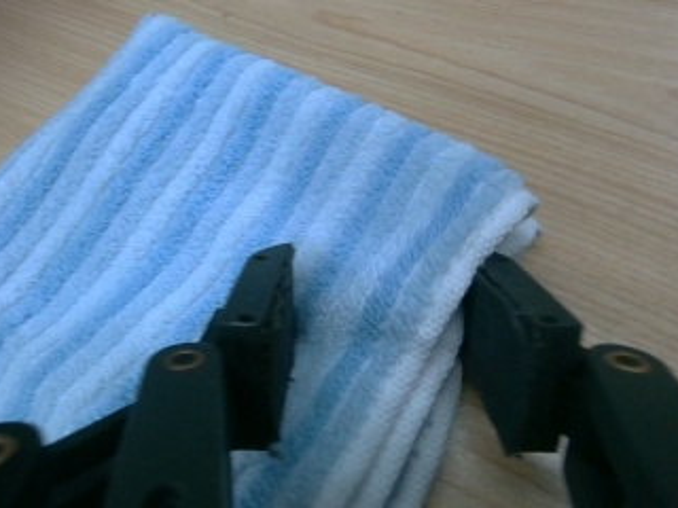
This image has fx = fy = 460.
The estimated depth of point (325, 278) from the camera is 91 mm.
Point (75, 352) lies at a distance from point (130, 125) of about 63 mm.
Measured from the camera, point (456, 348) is 85 mm away.
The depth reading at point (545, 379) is 67 mm.
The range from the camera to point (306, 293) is 87 mm.
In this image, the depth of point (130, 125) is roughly 122 mm.
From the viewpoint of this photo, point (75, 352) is 89 mm away.
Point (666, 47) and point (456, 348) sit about 124 mm from each other.
